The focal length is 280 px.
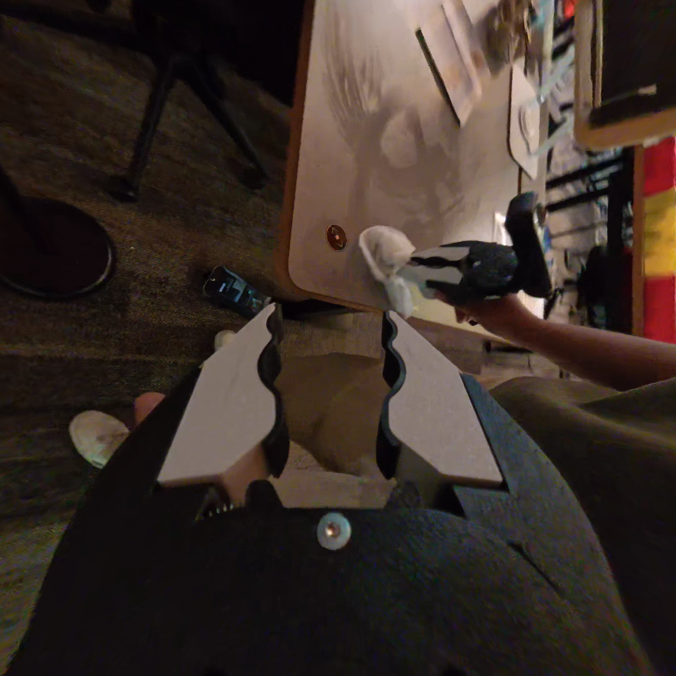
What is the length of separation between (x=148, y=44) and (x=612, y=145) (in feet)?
3.339

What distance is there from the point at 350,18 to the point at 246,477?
1.793ft

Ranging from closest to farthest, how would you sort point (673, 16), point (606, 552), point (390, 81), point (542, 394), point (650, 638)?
point (650, 638) → point (606, 552) → point (542, 394) → point (390, 81) → point (673, 16)

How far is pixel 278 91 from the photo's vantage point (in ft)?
1.706

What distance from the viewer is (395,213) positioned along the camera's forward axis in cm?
42.6

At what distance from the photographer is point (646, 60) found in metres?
0.505

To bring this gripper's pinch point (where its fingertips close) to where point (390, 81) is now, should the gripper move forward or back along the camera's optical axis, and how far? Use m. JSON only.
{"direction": "forward", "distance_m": 0.266}

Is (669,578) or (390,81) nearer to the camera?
(669,578)

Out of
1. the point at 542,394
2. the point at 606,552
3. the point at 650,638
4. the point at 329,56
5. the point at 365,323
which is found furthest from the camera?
the point at 365,323

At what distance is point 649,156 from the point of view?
1.424 meters

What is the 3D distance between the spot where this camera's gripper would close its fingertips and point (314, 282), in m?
0.196

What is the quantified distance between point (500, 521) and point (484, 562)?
1.1 cm

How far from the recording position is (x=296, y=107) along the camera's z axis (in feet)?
1.137

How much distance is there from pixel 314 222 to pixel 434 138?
0.318 metres

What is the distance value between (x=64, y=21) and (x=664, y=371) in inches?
48.68

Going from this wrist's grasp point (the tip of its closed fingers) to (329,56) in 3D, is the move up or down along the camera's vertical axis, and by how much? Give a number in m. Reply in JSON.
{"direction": "up", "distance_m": 0.335}

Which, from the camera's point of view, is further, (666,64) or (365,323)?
(365,323)

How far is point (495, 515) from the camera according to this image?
5.6 centimetres

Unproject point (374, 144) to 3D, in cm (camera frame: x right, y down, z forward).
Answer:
(5.1, -27.1, 39.8)

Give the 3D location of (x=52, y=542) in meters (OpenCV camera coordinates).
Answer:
(-0.705, 0.506, 0.702)

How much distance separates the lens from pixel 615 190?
1528 millimetres

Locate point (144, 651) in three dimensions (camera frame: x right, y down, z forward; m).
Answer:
(-0.026, 0.042, 0.038)

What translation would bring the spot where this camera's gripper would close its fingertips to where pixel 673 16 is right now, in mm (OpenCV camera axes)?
(582, -544, 339)

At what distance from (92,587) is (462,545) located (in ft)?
0.203

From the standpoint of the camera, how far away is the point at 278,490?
241mm

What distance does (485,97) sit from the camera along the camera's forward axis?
1.949 ft

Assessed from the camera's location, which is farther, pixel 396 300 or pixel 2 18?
pixel 2 18
